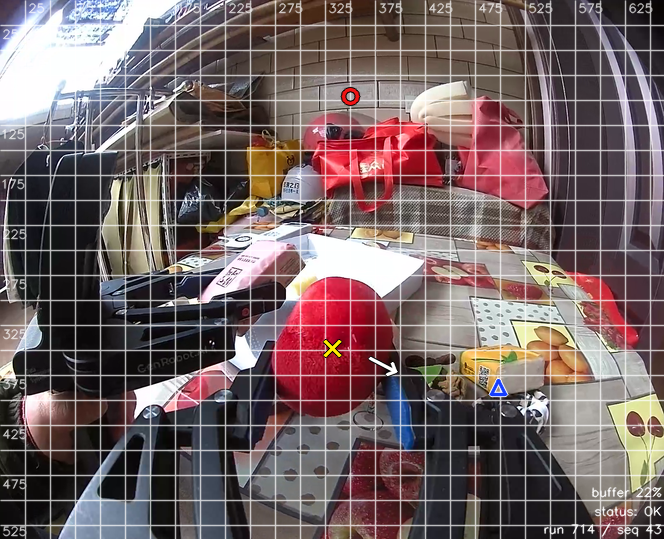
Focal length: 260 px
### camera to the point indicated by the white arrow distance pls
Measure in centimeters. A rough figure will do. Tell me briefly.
Maybe 9 cm.

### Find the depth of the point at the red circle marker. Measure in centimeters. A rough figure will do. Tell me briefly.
About 93 cm from the camera.

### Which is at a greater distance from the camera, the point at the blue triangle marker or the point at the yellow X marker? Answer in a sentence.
The point at the blue triangle marker is deeper.

